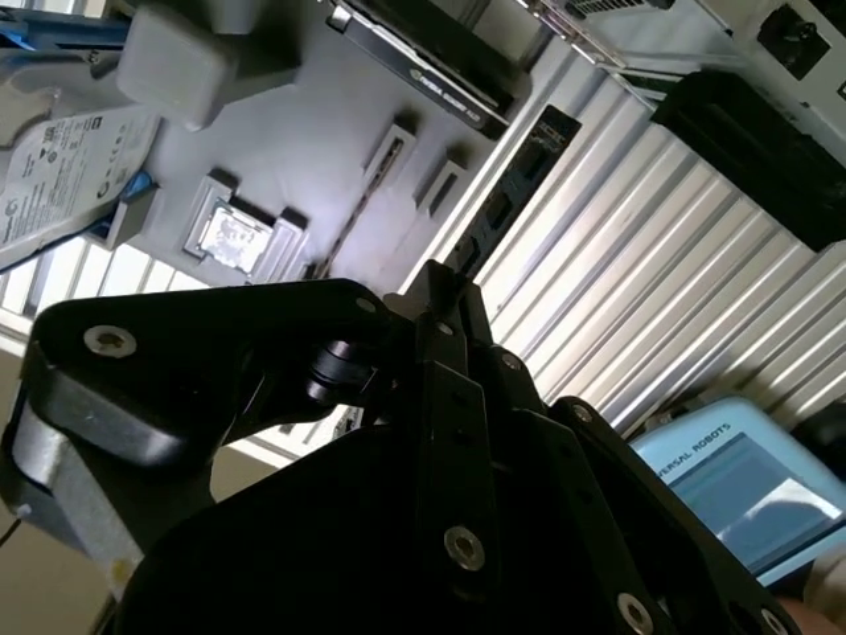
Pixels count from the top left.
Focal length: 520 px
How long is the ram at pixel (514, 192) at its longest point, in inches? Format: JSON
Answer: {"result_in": 2.0}
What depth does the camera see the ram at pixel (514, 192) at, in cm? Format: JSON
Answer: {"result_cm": 14.7}
